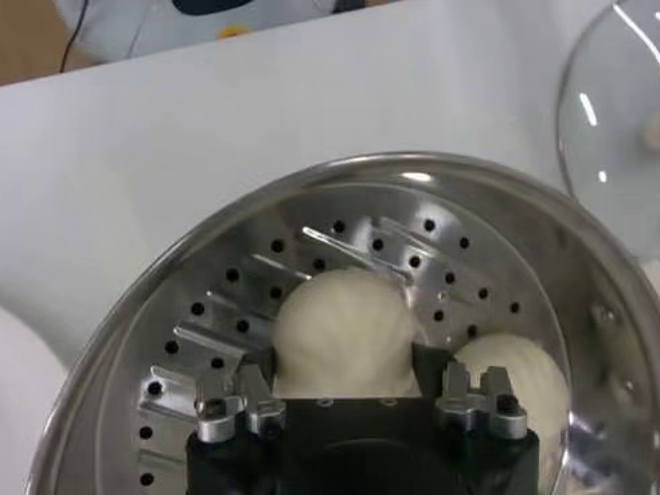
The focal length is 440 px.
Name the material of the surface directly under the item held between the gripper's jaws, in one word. Metal
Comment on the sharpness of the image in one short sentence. The image is slightly soft and lacks fine detail.
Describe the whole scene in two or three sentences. A black gripper holds a round, cream-white bun over a shiny metal steamer tray with holes and slots, and another bun sits to its right. The steamer rests on a white table, with a clear glass lid at the upper right and part of a white rounded object at the left edge. Beyond the table's far edge, a bit of brown floor, a dark cable and some pale and dark items are partly visible.
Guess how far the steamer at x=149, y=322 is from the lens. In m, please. 0.214 metres
